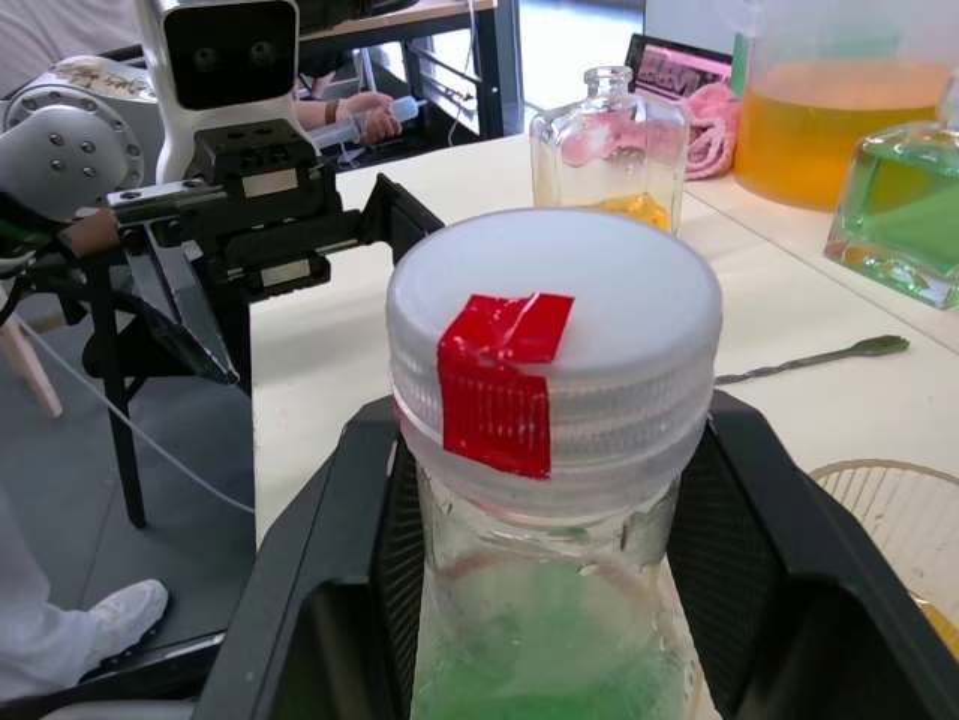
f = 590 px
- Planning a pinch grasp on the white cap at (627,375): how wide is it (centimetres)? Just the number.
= 3.4
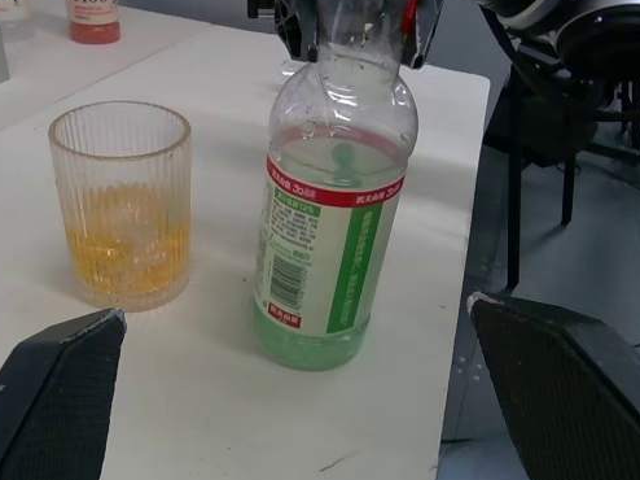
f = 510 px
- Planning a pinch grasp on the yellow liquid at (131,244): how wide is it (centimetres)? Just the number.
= 6.2
